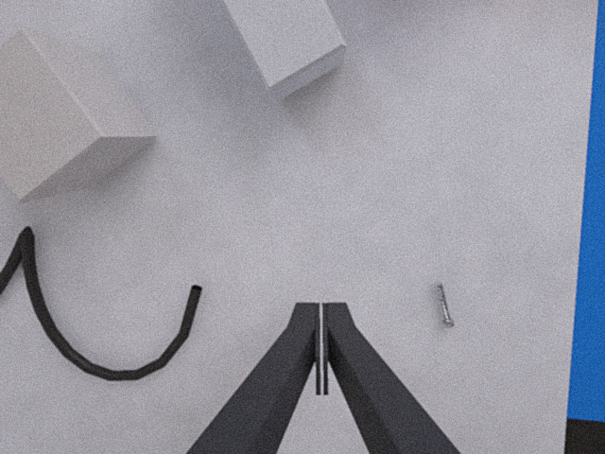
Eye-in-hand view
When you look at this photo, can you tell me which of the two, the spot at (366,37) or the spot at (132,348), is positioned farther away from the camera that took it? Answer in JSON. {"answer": "spot at (132,348)"}
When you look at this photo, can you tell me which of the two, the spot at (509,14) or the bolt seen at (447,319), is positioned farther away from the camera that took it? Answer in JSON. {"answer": "bolt seen at (447,319)"}
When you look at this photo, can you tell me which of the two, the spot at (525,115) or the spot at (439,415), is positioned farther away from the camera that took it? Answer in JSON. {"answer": "spot at (439,415)"}
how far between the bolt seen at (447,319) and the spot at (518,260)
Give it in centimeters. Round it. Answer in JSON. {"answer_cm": 5}
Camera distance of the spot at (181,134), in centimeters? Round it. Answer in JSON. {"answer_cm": 18}
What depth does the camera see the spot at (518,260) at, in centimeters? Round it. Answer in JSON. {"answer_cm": 19}
